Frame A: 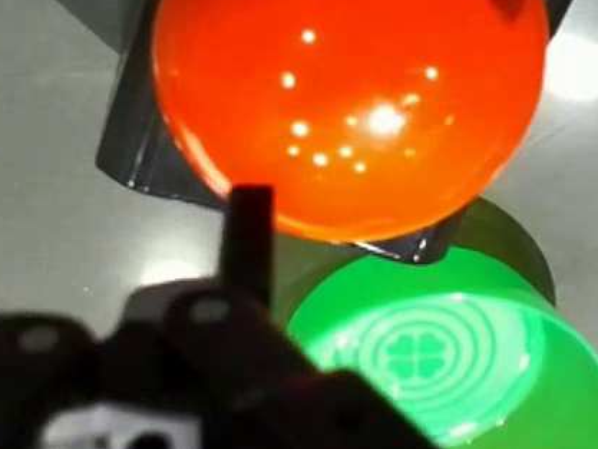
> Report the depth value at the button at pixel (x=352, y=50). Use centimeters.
20.5 centimeters
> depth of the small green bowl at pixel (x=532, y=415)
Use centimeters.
39.8 centimeters
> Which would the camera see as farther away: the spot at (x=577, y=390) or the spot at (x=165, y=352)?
the spot at (x=577, y=390)
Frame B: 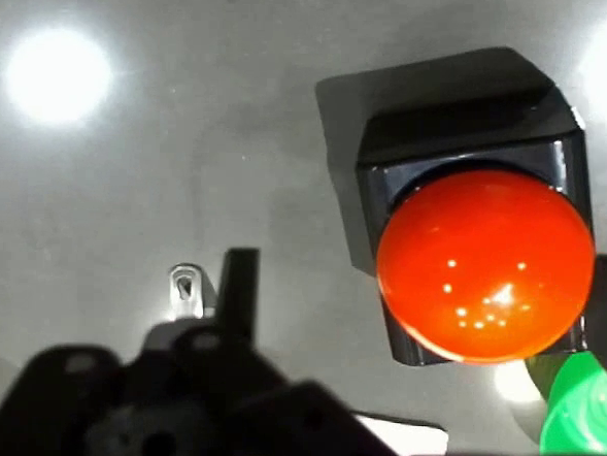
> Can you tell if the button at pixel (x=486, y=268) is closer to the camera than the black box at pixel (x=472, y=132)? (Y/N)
Y
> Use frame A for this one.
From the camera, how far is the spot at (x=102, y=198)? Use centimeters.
36.1 centimeters
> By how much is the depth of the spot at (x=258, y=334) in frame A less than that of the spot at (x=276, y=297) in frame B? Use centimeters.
34.3 centimeters
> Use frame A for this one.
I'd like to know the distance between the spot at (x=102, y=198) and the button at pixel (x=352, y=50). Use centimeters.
17.6 centimeters
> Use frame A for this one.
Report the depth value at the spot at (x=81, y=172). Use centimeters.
35.5 centimeters
